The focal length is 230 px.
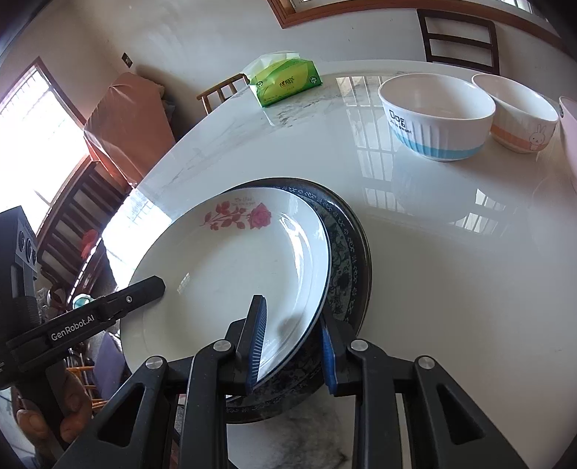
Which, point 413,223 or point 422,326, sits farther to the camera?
point 413,223

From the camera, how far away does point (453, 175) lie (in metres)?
0.16

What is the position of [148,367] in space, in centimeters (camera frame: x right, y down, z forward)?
(-5.0, 4.7, 6.0)

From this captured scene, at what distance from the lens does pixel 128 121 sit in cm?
146.9

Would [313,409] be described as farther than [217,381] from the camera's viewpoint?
Yes

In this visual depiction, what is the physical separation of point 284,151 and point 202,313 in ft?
0.69

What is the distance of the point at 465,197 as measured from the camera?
0.14m

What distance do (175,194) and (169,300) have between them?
8.72 inches

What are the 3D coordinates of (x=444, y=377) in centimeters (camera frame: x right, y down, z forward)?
(5.4, 4.8, 5.3)

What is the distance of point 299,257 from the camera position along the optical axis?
0.15m

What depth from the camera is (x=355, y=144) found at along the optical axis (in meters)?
0.23

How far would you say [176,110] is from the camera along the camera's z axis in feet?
6.15

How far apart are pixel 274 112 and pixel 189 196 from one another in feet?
0.69

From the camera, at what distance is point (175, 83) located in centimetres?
151.4

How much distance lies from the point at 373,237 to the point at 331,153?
0.387 feet

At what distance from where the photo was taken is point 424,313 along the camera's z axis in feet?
0.38

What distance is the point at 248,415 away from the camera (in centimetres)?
8.7

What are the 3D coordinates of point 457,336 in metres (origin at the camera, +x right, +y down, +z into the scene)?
(0.102, 0.060, 0.098)

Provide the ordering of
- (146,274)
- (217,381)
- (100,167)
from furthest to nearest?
(100,167) > (146,274) > (217,381)

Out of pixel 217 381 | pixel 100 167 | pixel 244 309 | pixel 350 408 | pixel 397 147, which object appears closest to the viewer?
pixel 217 381

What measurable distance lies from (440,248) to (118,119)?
7.657 feet

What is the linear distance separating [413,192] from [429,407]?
6.44 inches

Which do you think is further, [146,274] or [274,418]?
[146,274]
